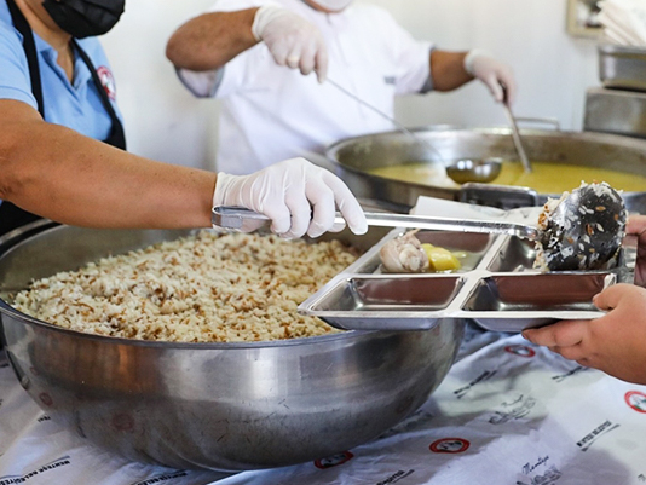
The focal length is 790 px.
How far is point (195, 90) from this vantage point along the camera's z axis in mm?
2238

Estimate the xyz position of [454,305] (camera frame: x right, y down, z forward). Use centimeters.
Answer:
(14, 7, 88)

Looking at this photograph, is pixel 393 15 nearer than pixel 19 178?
No

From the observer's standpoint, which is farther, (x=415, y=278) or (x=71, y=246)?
(x=71, y=246)

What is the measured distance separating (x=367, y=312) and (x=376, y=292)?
0.16 metres

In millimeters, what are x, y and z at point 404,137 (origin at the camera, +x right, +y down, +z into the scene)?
(228, -295, 2210)

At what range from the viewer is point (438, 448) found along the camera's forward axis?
109cm

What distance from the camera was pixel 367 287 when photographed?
102 centimetres

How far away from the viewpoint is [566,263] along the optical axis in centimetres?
102

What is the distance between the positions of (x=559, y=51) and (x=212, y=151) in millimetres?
2113

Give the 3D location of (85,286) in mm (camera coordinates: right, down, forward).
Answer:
(-365, 67, 1205)

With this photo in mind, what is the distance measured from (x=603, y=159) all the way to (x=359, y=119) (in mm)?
763

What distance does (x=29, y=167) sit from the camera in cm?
102

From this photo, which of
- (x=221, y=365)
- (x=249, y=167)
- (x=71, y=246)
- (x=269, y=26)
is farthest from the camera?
(x=249, y=167)

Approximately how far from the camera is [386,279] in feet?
3.35

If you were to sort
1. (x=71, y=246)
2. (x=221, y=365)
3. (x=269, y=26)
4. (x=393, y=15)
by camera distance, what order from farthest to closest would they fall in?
(x=393, y=15)
(x=269, y=26)
(x=71, y=246)
(x=221, y=365)

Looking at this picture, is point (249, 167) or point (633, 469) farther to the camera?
point (249, 167)

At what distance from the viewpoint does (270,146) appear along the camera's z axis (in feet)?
8.03

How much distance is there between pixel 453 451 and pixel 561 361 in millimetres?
372

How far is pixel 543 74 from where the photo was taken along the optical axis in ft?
13.2

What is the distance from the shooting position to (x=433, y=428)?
115cm

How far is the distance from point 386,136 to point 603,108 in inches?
30.2

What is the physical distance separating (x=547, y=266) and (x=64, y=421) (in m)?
0.64
